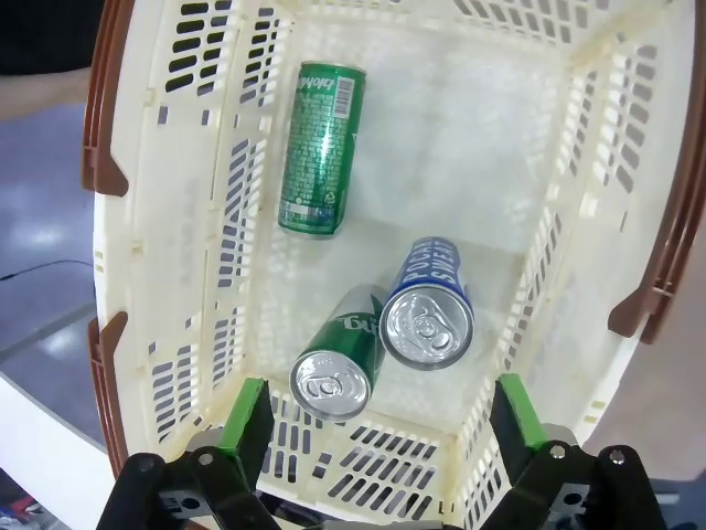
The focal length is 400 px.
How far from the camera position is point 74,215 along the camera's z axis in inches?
59.44

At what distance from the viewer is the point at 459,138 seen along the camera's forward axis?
0.971ft

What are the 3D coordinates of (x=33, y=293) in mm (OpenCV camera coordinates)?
(-1799, 121, 1751)

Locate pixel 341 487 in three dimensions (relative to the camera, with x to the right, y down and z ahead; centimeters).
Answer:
(-0.9, 17.4, 29.2)

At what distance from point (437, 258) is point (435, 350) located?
0.218ft

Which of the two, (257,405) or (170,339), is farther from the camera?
(170,339)

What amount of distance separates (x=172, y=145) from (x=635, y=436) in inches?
19.62

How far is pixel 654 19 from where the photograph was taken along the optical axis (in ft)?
0.387

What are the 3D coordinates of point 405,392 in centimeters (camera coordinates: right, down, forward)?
(5.1, 11.6, 37.1)

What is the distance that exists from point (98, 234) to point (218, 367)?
0.671 ft

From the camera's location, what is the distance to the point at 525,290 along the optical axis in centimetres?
28.9

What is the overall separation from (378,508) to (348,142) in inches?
11.05

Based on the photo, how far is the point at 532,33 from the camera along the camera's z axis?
219 millimetres

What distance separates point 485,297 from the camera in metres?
0.328

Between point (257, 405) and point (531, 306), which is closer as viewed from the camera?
point (257, 405)

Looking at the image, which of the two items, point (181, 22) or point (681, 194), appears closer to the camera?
point (681, 194)

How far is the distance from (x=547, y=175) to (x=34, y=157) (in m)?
2.188

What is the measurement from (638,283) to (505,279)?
202mm

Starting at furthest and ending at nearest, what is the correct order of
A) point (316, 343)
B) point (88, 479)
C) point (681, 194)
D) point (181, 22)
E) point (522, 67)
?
point (88, 479), point (522, 67), point (316, 343), point (181, 22), point (681, 194)

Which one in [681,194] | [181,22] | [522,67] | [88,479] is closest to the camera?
[681,194]

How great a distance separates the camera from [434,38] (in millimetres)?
275

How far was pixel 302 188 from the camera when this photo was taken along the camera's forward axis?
0.285 meters

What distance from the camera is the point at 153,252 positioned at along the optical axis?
0.702ft
